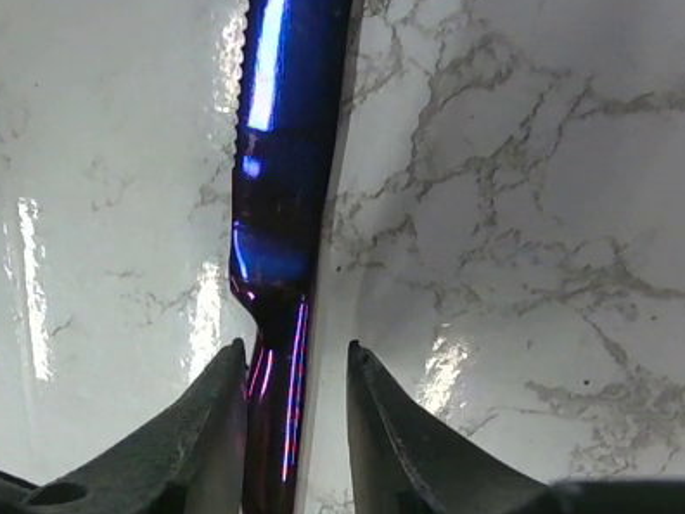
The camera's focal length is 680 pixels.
Q1. From the camera's point of view, which is nearer: the surface at column 357, row 92 or the surface at column 11, row 134?
A1. surface at column 357, row 92

Q2. How far from the camera would you say the surface at column 168, row 495 is in inches?
A2. 2.8

Q3. As seen in the photo, which lies farther from the camera: the surface at column 298, row 334 or the surface at column 647, row 180?
A3. surface at column 298, row 334

Q4. how far the surface at column 11, row 134 from the surface at column 357, row 92
(in inches)
A4. 3.1

Q5. Find the distance between the surface at column 128, row 56 and the camera. (in inches)
A5. 5.1

